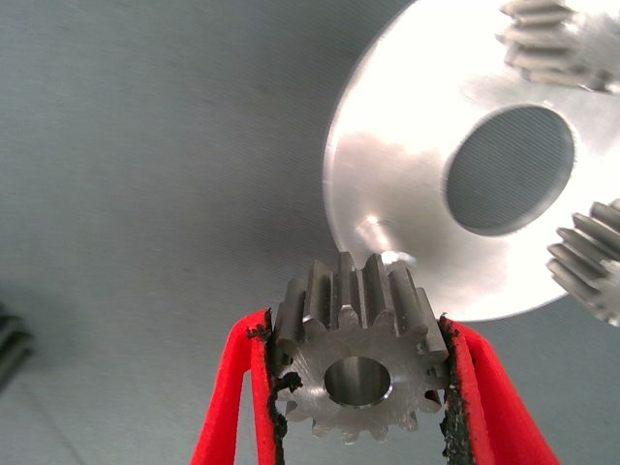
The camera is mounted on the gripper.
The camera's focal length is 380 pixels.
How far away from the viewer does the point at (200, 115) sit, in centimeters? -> 13.3 cm.
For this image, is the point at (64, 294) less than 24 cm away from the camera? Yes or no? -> Yes
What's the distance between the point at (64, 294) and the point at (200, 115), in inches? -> Just about 4.0 in.
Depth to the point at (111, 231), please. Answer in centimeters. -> About 15.0 cm.
